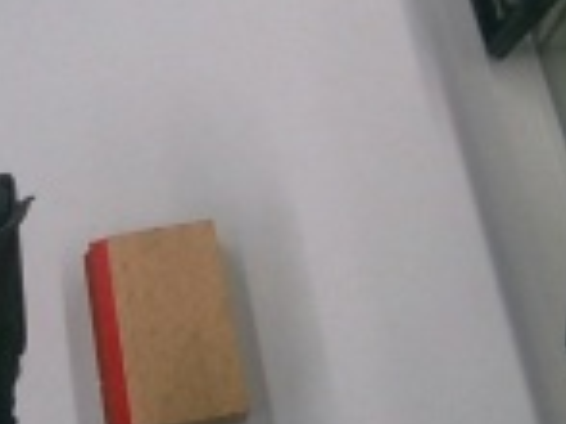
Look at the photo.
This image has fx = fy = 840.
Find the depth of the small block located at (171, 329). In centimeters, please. In camera coordinates, the small block located at (171, 329) has a depth of 14.7 centimeters.
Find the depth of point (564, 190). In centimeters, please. In camera coordinates, point (564, 190) has a depth of 17.5 centimeters.
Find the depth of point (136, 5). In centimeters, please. In camera coordinates, point (136, 5) has a depth of 18.4 centimeters.
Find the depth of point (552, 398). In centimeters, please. In camera coordinates, point (552, 398) has a depth of 16.3 centimeters.
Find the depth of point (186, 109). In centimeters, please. In camera coordinates, point (186, 109) has a depth of 17.7 centimeters.
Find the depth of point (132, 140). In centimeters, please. In camera coordinates, point (132, 140) has a depth of 17.5 centimeters.
